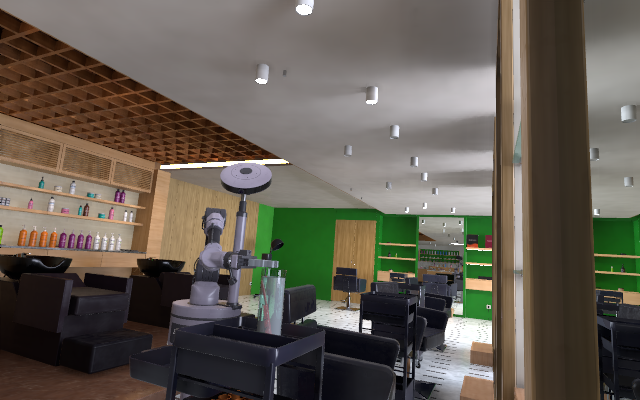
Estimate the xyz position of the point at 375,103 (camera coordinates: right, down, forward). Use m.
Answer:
(0.404, -0.703, 2.677)

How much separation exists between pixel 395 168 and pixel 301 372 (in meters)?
3.633

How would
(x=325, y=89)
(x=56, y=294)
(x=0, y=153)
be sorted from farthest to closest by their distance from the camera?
(x=0, y=153)
(x=56, y=294)
(x=325, y=89)

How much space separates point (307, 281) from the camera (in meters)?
10.226

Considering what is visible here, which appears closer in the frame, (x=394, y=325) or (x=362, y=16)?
(x=362, y=16)

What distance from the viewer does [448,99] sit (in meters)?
2.757

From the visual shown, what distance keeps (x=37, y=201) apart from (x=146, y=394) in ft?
13.434

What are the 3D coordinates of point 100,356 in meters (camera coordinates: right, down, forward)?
(-1.776, 1.266, 2.973)

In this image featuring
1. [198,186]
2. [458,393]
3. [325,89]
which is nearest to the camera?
[325,89]

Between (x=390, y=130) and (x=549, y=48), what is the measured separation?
3.056m

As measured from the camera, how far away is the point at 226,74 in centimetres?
261.6

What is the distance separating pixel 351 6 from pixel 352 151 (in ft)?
8.159

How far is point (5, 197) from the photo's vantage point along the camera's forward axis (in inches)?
194.06

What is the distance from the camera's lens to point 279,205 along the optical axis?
10.551 metres

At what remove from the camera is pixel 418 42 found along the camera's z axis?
2.074m

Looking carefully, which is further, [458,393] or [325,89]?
[458,393]

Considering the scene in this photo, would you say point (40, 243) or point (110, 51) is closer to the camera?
point (110, 51)

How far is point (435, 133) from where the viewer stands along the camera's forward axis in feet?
11.442

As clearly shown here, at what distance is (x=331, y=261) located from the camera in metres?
10.032

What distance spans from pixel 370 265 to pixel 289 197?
9.124 ft

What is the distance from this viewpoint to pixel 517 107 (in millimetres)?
1178

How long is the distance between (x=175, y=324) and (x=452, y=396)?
2.696 meters

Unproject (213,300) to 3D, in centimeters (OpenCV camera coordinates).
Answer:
(-53.0, 50.0, 182.8)
